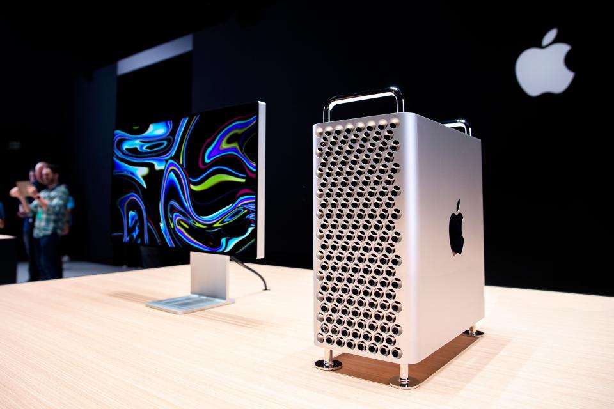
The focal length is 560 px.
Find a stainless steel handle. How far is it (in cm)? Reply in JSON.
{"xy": [364, 98], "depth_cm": 101.2}
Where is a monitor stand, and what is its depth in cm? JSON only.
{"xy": [201, 285], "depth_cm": 154.1}
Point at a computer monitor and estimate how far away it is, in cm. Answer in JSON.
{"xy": [194, 186], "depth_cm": 146.0}
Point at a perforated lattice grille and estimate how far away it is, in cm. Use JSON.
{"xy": [359, 237], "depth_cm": 96.1}
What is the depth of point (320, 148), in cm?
99.6
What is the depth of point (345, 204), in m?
0.97
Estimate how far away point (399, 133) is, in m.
0.92
